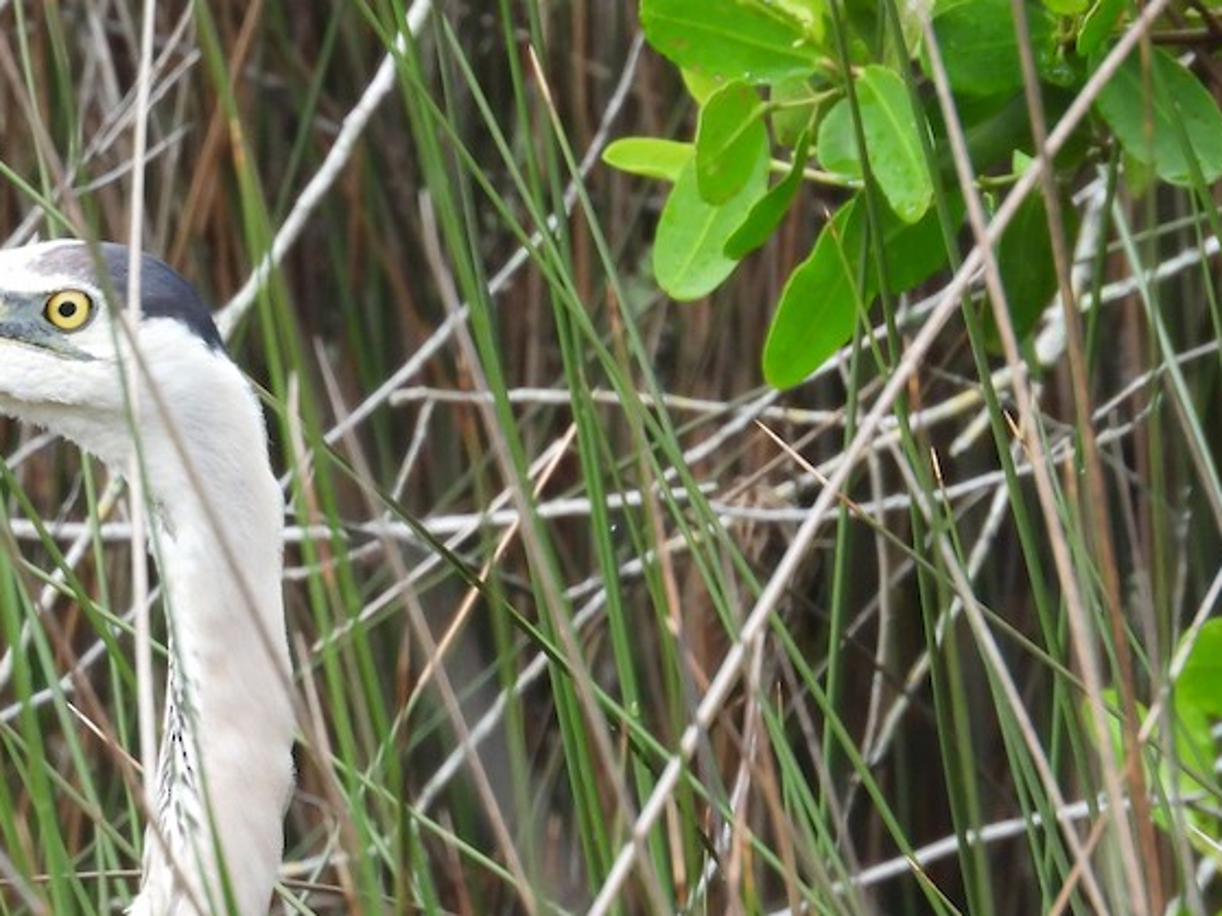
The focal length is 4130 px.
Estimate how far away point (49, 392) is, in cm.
129.2
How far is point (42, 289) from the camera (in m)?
1.287
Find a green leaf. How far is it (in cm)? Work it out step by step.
Location: (816, 302)
Edges: (783, 385), (858, 202)
Apparent size = √((858 - 783)² + (385 - 202)²) = 198 px
Physical size ≈ 6.3 cm
Depth = focal length · physical size / apparent size = 4130 · 6.3 / 198 = 131.4 cm
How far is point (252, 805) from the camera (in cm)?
124.0
